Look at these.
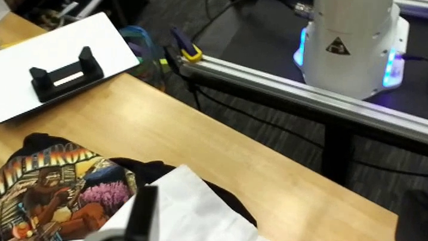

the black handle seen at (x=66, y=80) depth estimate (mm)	839
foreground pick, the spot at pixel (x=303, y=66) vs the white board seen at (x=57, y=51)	spot at pixel (x=303, y=66)
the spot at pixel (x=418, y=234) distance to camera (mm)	146
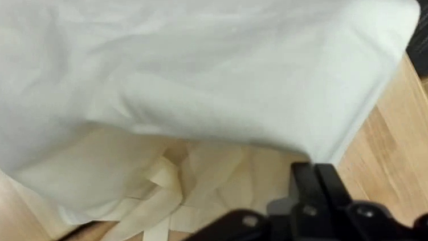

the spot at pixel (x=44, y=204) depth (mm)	403
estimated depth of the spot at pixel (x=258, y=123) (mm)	163
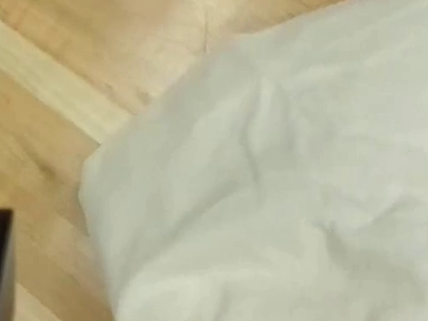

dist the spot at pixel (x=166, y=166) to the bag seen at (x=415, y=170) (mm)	129
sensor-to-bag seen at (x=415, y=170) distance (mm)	344
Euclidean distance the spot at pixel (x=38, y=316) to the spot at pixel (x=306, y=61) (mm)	241
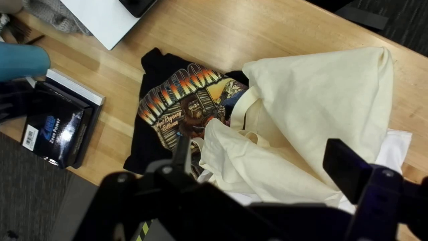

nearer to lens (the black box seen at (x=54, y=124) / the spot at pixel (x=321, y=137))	spot at pixel (x=321, y=137)
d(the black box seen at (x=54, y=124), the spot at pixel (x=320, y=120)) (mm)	528
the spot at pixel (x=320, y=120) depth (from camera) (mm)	317
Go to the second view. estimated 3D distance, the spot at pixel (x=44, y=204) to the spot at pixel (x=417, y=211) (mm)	353
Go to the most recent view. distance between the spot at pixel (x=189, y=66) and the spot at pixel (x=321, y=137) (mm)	275
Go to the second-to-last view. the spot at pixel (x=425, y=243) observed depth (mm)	320
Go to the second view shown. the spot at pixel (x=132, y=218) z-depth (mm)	384
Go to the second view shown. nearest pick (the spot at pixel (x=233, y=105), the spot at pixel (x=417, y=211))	spot at pixel (x=233, y=105)
